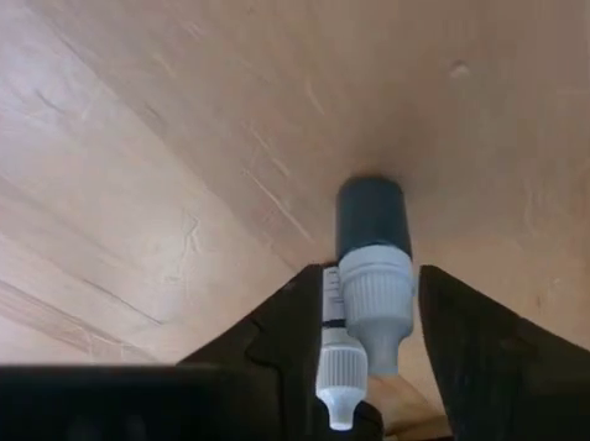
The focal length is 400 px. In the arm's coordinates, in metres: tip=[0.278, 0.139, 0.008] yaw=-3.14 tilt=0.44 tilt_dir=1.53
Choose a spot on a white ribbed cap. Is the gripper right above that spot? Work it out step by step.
White ribbed cap: at (371, 267)
Where the gripper would land: (377, 289)
Error right in the picture: about -0.003 m
Error up in the picture: about 0.017 m
Picture right, in the arm's axes = (cos(yaw), sin(yaw)) = (cos(-3.14), sin(-3.14)) = (-1.000, -0.002)
Picture up, in the arm's axes = (-sin(yaw), cos(yaw)) = (0.002, -1.000)
Move = error right * picture right + error up * picture up = -0.003 * (-1.000, -0.002) + 0.017 * (0.002, -1.000) = (0.003, -0.017) m
Goal = tip + move = (0.278, 0.139) + (0.003, -0.017) = (0.281, 0.122) m
Length of the move = sqrt(0.003^2 + (-0.017)^2) = 0.017 m
Lined up (within 0.02 m)? 0.017 < 0.02, so yes
